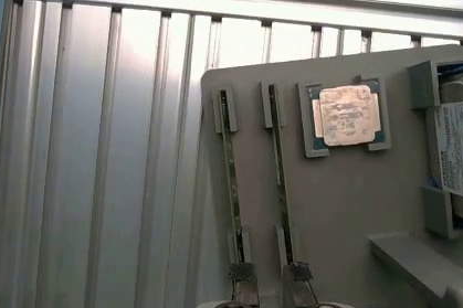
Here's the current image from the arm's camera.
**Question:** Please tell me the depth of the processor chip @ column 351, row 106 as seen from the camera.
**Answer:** 12.7 inches.

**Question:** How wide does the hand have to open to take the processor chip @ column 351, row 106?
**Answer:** 1.7 inches.

